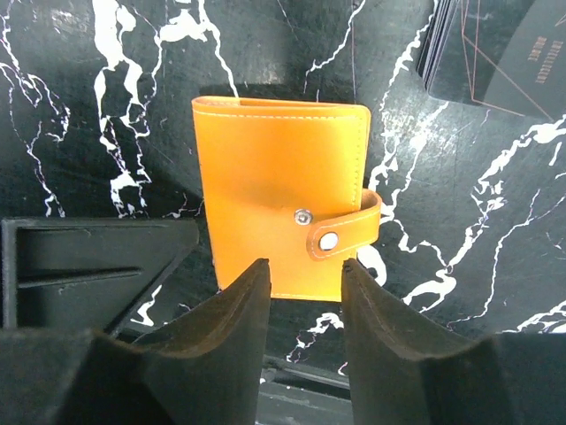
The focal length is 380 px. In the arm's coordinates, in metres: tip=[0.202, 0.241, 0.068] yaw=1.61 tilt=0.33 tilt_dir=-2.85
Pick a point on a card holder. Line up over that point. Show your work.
Card holder: pixel (291, 208)
Where the gripper would land: (310, 220)
Error right in the picture ~ -0.009 m
Error up in the picture ~ 0.005 m
Picture right, in the arm's axes = (cos(yaw), sin(yaw)) = (cos(1.61), sin(1.61)) = (-0.039, 0.999)
Picture up, in the arm's axes = (-sin(yaw), cos(yaw)) = (-0.999, -0.039)
Move = error right * picture right + error up * picture up = -0.009 * (-0.039, 0.999) + 0.005 * (-0.999, -0.039) = (-0.005, -0.009) m
New position = tip + move = (0.202, 0.241) + (-0.005, -0.009) = (0.197, 0.232) m
Distance to move = sqrt((-0.005)**2 + (-0.009)**2) = 0.010 m
Lined up already (within 0.02 m)? 0.010 < 0.02, so yes
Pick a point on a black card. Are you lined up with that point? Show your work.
Black card: pixel (510, 49)
Where the gripper would land: (310, 220)
Error right in the picture ~ 0.072 m
Error up in the picture ~ 0.074 m
Picture right, in the arm's axes = (cos(yaw), sin(yaw)) = (cos(1.61), sin(1.61)) = (-0.039, 0.999)
Picture up, in the arm's axes = (-sin(yaw), cos(yaw)) = (-0.999, -0.039)
Move = error right * picture right + error up * picture up = 0.072 * (-0.039, 0.999) + 0.074 * (-0.999, -0.039) = (-0.077, 0.069) m
New position = tip + move = (0.202, 0.241) + (-0.077, 0.069) = (0.125, 0.310) m
Distance to move = sqrt((-0.077)**2 + 0.069**2) = 0.103 m
Lined up (within 0.02 m)? 0.103 >= 0.02, so no
